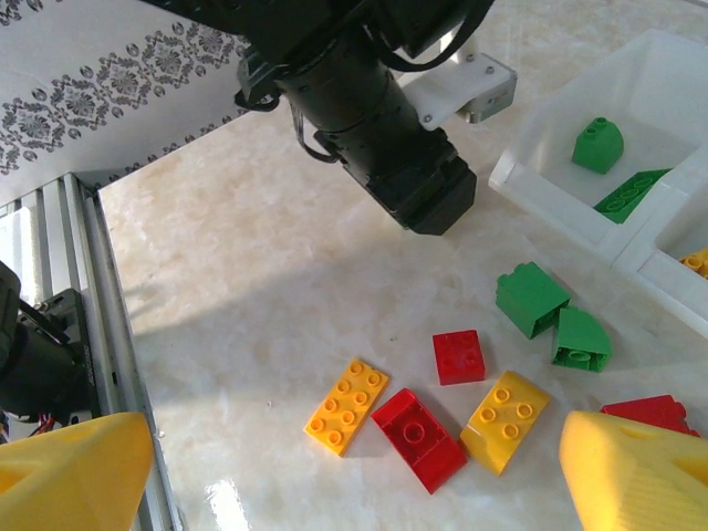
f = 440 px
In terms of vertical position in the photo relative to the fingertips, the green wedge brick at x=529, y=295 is further up.
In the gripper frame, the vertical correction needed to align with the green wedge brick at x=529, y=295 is 7.5cm down.
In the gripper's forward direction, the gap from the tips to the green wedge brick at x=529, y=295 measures 19.5cm.
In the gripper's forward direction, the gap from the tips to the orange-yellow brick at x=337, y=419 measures 16.0cm.
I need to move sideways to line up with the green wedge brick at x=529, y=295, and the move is 12.2cm to the right.
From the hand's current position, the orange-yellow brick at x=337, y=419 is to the left.
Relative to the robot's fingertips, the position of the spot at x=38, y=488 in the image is lower.
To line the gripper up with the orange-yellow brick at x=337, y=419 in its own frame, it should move 1.1cm to the left and 15.4cm down.
